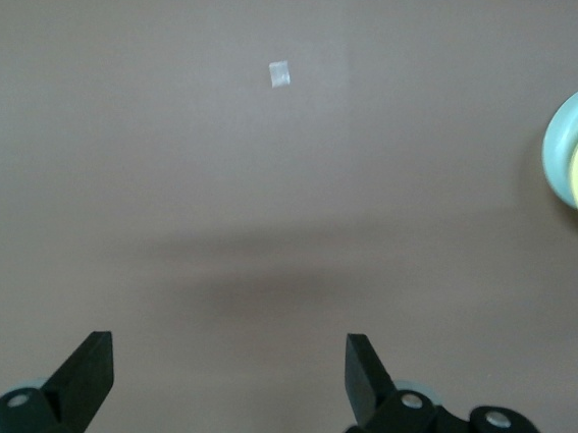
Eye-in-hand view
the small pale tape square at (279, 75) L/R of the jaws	Right.
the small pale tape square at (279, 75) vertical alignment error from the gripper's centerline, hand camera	Up 186mm.
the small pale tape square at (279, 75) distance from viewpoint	529mm.
